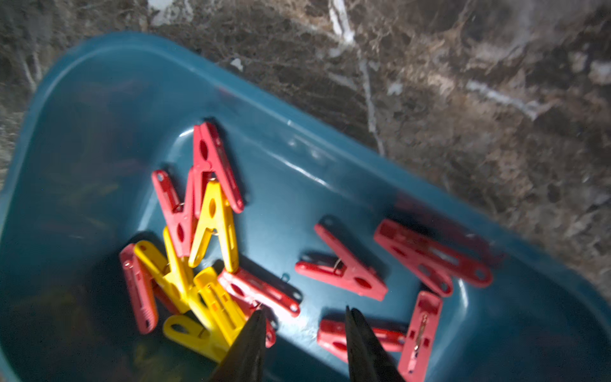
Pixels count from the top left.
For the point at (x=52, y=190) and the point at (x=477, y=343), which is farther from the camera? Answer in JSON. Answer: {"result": "point at (x=477, y=343)"}
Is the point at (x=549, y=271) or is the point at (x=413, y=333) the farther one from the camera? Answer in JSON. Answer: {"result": "point at (x=413, y=333)"}
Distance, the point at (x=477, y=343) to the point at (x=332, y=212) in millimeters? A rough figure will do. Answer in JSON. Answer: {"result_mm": 108}
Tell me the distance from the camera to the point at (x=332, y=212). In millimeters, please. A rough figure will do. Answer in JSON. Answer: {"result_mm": 137}
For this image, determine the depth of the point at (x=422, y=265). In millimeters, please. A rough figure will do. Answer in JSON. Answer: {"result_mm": 125}
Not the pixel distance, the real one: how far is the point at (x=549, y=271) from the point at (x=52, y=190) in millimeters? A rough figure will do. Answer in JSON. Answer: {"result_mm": 202}
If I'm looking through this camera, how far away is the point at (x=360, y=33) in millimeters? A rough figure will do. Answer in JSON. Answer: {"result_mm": 130}
